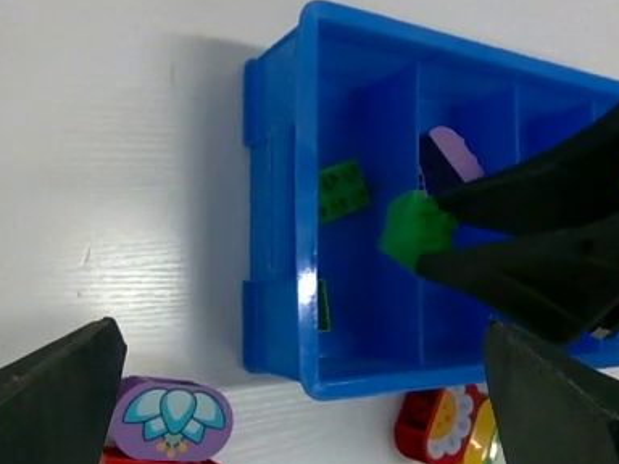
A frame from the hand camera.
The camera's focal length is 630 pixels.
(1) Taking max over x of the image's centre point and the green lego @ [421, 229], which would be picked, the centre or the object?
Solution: The object.
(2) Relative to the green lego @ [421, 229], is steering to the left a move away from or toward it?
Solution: Away from.
